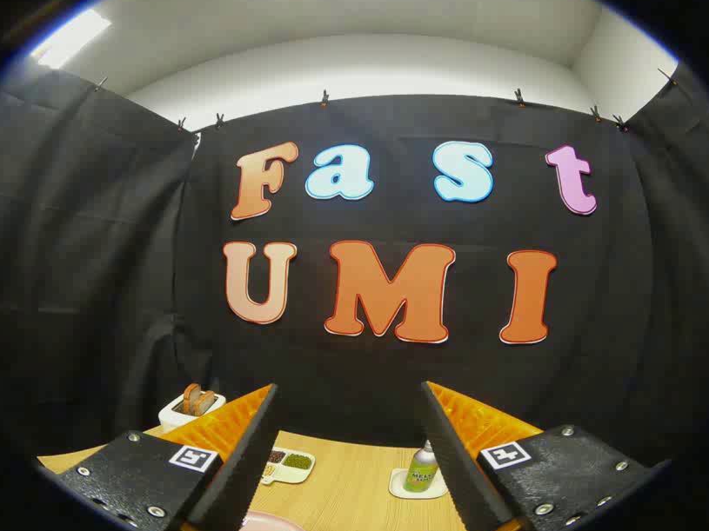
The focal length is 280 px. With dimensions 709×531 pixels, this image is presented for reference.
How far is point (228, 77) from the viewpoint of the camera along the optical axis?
1.131 metres

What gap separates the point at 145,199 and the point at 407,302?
1003 millimetres

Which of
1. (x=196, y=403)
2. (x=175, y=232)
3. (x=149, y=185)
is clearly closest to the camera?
(x=196, y=403)

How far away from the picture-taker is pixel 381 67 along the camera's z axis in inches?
38.47

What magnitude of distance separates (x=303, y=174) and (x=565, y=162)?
0.925m

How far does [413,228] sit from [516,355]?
526mm

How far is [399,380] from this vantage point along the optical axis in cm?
75.7

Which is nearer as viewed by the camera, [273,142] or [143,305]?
[143,305]

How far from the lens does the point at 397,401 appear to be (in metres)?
0.749

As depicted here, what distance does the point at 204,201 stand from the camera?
0.994m

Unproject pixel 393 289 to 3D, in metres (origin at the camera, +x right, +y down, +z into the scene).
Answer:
(0.110, 0.078, 0.791)

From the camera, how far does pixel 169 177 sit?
922 millimetres

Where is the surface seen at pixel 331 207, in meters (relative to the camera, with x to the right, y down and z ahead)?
(-0.074, -0.213, 0.889)

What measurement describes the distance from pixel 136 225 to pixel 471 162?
1168 millimetres

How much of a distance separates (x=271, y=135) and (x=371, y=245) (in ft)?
2.256

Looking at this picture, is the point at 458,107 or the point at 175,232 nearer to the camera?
the point at 458,107

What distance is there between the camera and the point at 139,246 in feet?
2.645

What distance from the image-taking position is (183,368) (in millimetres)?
889

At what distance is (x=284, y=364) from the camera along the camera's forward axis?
2.797 ft

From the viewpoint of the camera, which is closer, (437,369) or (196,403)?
(196,403)

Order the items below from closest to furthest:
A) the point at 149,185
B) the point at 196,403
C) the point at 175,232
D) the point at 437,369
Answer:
the point at 196,403
the point at 437,369
the point at 149,185
the point at 175,232

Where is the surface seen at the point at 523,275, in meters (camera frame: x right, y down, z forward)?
(0.481, 0.029, 0.713)

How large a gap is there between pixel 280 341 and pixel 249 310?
16.2 centimetres
